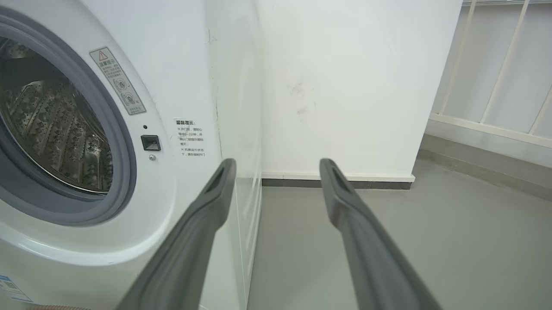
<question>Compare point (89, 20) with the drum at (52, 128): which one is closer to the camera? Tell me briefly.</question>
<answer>Point (89, 20), by the look of it.</answer>
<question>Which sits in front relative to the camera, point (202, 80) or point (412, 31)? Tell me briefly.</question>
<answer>I'd say point (202, 80).</answer>
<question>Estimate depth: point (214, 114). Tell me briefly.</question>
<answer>Maybe 0.246 m.</answer>
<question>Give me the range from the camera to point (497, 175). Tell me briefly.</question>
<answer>Looks like 1.011 m.</answer>
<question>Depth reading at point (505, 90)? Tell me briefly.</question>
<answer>Maybe 1.069 m.</answer>
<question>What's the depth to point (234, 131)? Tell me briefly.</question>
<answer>I'd estimate 0.342 m.</answer>
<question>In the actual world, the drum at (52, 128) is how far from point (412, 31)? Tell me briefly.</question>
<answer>Roughly 1.148 m.</answer>
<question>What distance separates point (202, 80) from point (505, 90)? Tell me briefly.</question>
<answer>1.571 m</answer>
